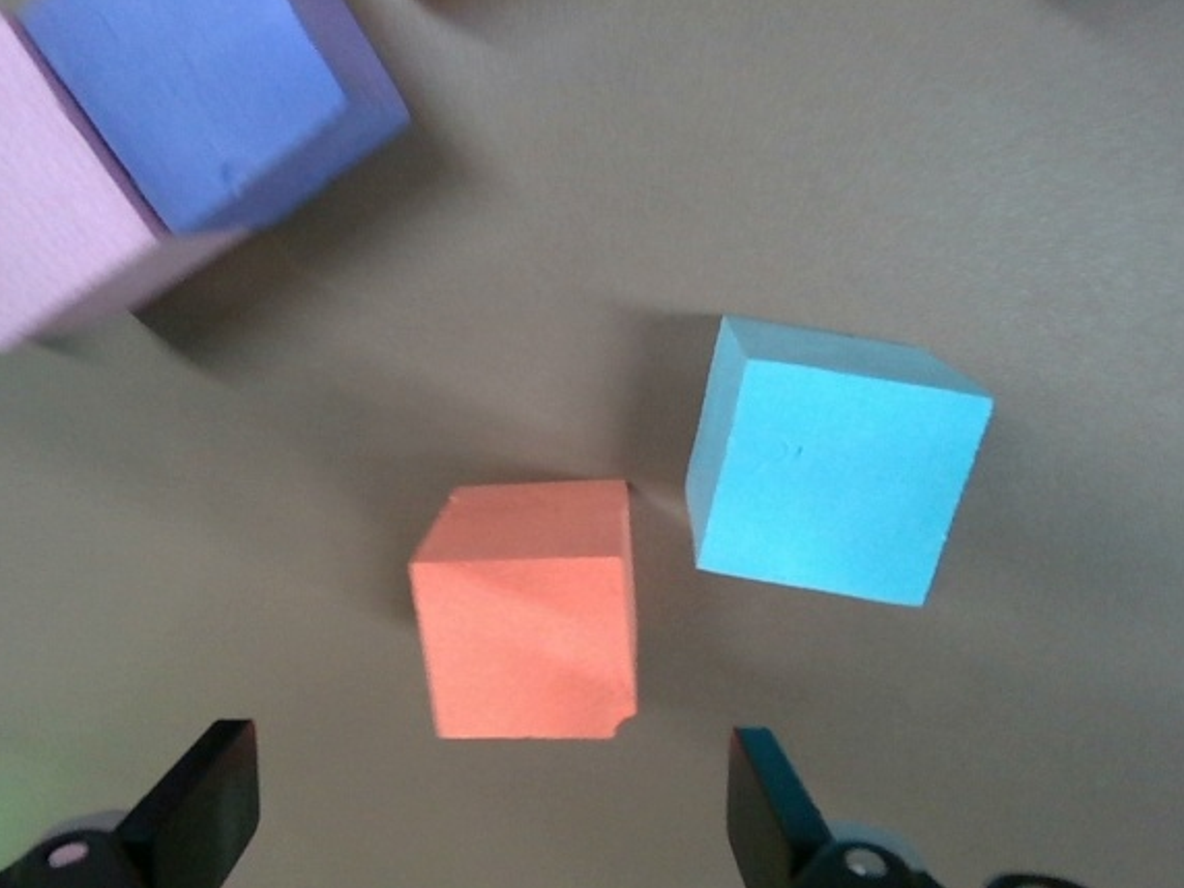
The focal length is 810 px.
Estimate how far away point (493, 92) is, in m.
0.238
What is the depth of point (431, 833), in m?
0.337
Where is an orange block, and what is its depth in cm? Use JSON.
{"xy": [524, 611], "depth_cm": 22.3}
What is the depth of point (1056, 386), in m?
0.245
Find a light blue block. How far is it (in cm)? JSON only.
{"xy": [835, 464], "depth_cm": 20.1}
